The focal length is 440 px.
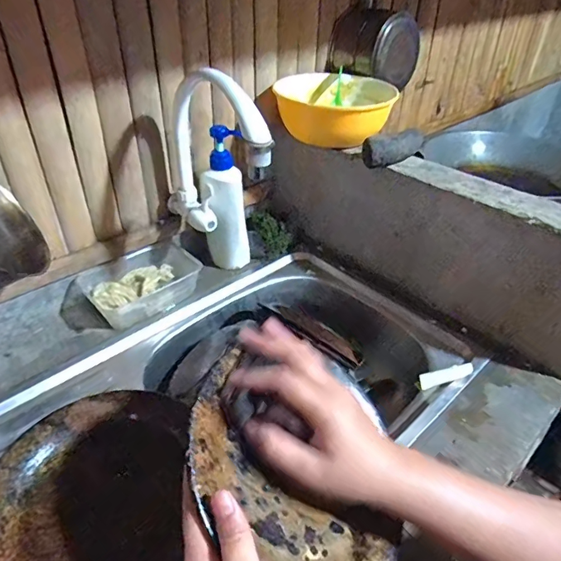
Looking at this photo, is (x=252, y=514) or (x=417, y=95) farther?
(x=417, y=95)

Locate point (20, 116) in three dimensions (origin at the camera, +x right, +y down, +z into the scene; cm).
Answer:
(-32.2, -20.3, 54.5)

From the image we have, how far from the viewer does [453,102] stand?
4.265 feet

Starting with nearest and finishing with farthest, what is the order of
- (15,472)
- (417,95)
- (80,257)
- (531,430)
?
(15,472), (531,430), (80,257), (417,95)

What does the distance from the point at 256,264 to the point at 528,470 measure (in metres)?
1.215

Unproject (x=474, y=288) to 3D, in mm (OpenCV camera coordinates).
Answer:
(295, 11, 668)

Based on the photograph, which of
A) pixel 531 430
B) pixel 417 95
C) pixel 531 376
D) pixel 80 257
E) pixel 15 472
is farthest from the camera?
pixel 417 95

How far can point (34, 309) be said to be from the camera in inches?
26.08

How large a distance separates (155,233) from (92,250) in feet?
0.350

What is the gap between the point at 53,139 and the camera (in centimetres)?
58.4

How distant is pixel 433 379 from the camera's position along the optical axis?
602 millimetres

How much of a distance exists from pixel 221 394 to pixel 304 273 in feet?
1.661

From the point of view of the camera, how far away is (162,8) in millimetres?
607

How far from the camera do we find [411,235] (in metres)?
0.710

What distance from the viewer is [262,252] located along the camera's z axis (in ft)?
2.655

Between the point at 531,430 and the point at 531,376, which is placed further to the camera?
the point at 531,376

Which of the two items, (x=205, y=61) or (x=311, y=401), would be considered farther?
(x=205, y=61)

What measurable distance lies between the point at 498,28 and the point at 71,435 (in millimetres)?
1483

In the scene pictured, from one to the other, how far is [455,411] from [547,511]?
8.98 inches

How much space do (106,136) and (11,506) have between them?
0.475 meters

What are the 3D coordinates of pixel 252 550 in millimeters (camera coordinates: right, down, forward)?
(-16, 156, 254)

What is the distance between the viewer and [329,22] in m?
0.815

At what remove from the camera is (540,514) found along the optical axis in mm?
331
